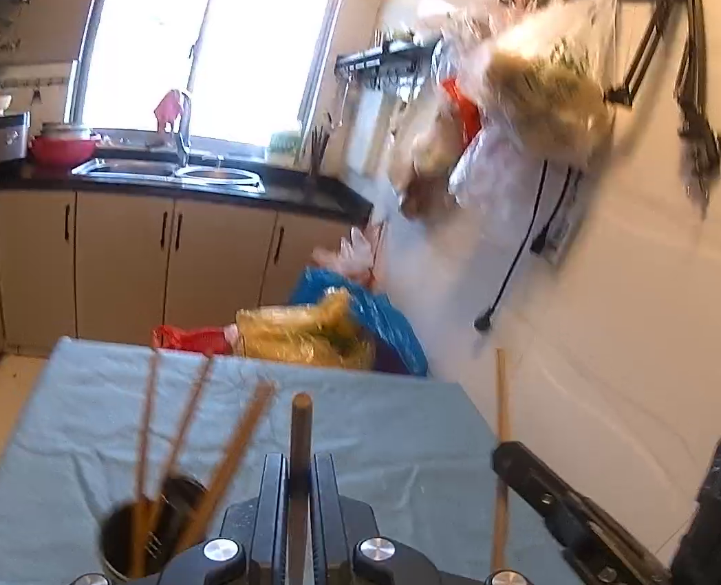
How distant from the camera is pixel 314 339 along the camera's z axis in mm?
994

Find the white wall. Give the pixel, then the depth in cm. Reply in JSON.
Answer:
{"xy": [647, 344], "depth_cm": 52.5}

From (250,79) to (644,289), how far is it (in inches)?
74.35

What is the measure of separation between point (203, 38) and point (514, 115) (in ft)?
5.542

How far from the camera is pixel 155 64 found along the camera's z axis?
1663 mm

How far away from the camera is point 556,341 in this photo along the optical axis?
27.61 inches

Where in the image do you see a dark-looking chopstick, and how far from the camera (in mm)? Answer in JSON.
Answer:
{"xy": [301, 440], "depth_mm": 110}

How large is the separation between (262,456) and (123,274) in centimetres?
123.4

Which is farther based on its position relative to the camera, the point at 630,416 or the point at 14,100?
the point at 14,100

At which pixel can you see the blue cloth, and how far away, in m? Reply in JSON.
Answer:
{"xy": [406, 447], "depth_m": 0.574}

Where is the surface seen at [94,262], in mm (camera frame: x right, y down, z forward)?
(-972, -142, 1344)

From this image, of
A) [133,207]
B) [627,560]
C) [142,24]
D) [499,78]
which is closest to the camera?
[627,560]

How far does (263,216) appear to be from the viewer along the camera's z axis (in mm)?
1484

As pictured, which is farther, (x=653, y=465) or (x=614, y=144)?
(x=614, y=144)

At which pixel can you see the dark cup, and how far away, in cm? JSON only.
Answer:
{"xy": [157, 537], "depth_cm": 25.0}

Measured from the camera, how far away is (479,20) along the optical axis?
780 millimetres

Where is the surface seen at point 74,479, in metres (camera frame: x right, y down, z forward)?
(-0.297, 0.190, 0.335)

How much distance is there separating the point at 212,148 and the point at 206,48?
1.706 feet

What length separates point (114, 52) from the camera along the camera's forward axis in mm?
1562

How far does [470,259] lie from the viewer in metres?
0.982

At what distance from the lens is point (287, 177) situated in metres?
1.916
